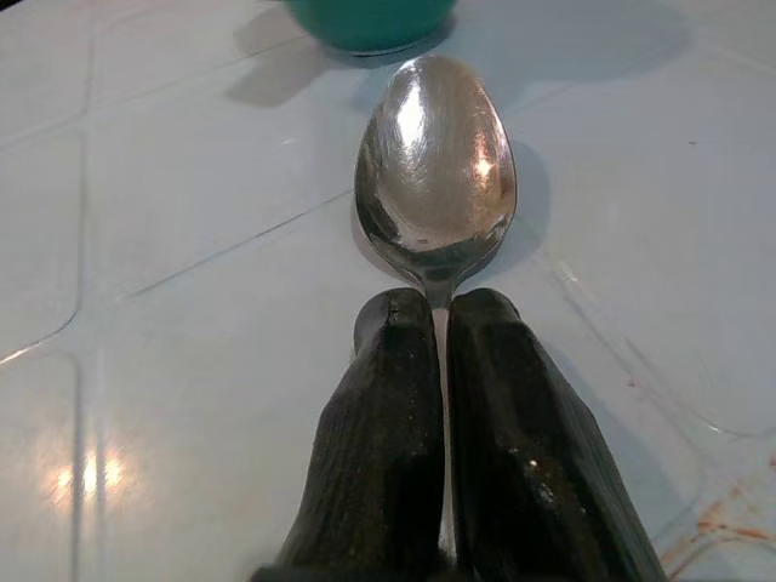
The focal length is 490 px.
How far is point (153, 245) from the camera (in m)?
0.138
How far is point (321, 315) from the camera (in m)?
0.115
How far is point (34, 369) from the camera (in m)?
0.115
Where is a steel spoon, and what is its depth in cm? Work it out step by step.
Location: (438, 159)
Endpoints: (373, 112), (502, 241)
Size in the image = sqrt((502 - 373)^2 + (241 - 112)^2) = 182 px
True size ≈ 4.7 cm
Depth = focal length * true size / size in the image = 490 * 4.7 / 182 = 12.7 cm
